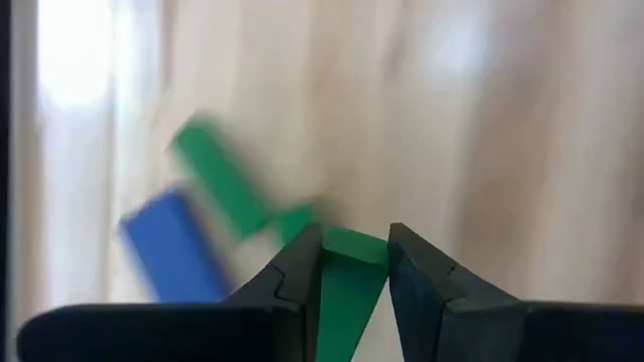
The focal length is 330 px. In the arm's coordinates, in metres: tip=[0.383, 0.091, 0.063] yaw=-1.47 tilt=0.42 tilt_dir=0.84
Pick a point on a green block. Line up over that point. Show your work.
Green block: pixel (346, 287)
Where the gripper would land: (354, 240)
Offset right in the picture ~ 0.000 m
Offset up in the picture ~ -0.013 m
Picture right, in the arm's axes = (cos(yaw), sin(yaw)) = (cos(-1.47), sin(-1.47)) = (0.101, -0.995)
Picture up, in the arm's axes = (-sin(yaw), cos(yaw)) = (0.995, 0.101)
Move = offset right * picture right + offset up * picture up = 0.000 * (0.101, -0.995) + (-0.013) * (0.995, 0.101) = (-0.013, -0.001) m
Target = tip + move = (0.383, 0.091) + (-0.013, -0.001) = (0.370, 0.090) m
Distance to move = sqrt((-0.013)**2 + (-0.001)**2) = 0.013 m
Lined up before moving (within 0.02 m)? 0.013 < 0.02, so yes
